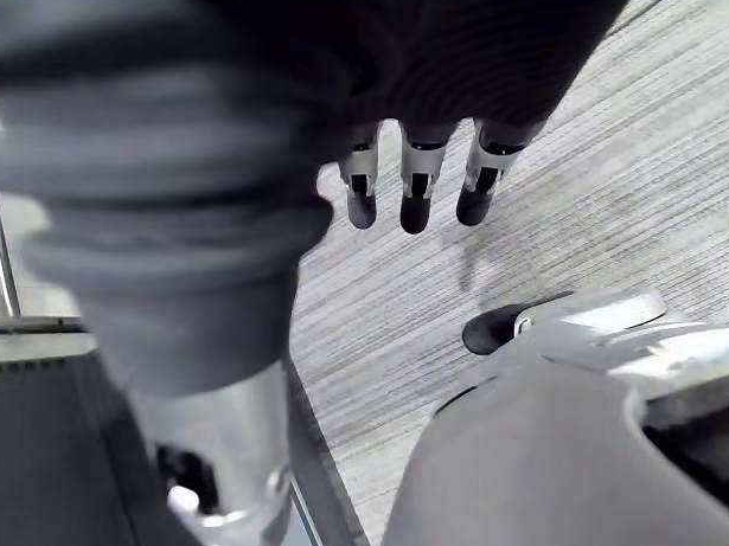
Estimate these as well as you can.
Q1. Where along the depth axis is the spot at pixel (498,329), counting from the camera in cm? Format: JSON
A1. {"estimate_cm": 56.6}

Q2. Where along the depth axis is the spot at pixel (516,525), counting from the camera in cm? Format: JSON
A2. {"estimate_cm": 12.0}

Q3. Where along the depth axis is the spot at pixel (366,245), counting from the camera in cm? Format: JSON
A3. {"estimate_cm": 63.0}

